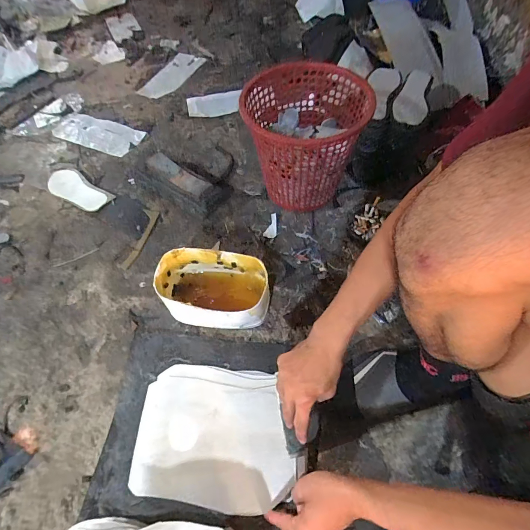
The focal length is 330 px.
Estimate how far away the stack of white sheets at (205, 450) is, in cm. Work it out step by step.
Edges: (133, 453), (305, 454)
Real size ≈ 28.5 cm
Apparent size = √((305 - 133)² + (454 - 453)²) = 172 px
Distance from the camera = focal length · real size / apparent size = 330 · 28.5 / 172 = 54.7 cm
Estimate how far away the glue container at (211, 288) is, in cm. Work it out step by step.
Edges: (154, 288), (269, 288)
Real size ≈ 22.6 cm
Apparent size = 269 - 154 = 115 px
Distance from the camera = focal length · real size / apparent size = 330 · 22.6 / 115 = 64.9 cm
